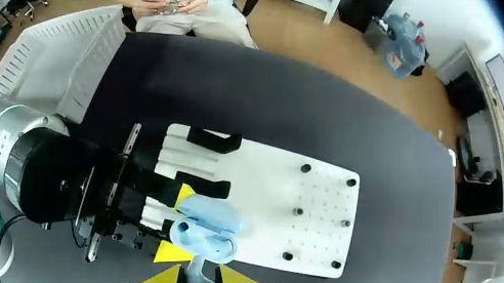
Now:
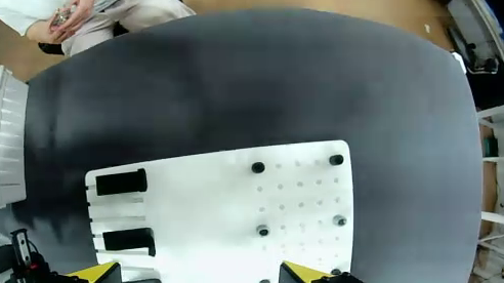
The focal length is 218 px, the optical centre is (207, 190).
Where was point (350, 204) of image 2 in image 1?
[353, 216]
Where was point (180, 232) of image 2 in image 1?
[238, 194]
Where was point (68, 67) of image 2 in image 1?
[171, 40]
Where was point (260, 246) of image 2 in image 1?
[291, 224]
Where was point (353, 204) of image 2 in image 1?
[355, 217]
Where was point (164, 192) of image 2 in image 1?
[240, 160]
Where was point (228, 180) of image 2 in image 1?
[284, 170]
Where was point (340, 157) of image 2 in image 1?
[354, 181]
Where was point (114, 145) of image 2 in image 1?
[203, 114]
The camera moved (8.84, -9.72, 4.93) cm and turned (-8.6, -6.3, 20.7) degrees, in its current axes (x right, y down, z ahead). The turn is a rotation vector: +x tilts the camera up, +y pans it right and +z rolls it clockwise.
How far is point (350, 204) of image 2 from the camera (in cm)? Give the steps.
Same point in image 1: (353, 216)
Lens distortion: too large to triangulate
Estimated depth ≈ 18.8 cm
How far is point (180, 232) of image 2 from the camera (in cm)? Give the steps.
Same point in image 1: (238, 194)
Lens distortion: small
Corrected for the turn = (238, 194) rotated by (8.6, 6.3, -20.7) degrees = (256, 145)
Disparity in y = 145 - 232 = -87 px
Pixels from centre = 145 - 190 = -45 px
Depth = (focal length × move down - pixels from centre × move ahead) / disparity = (218 × (-9.72) - (-45) × 4.93) / (-87) = (-2118.96 - (-221.85)) / (-87) = -1897.11 / (-87) = 21.8 cm
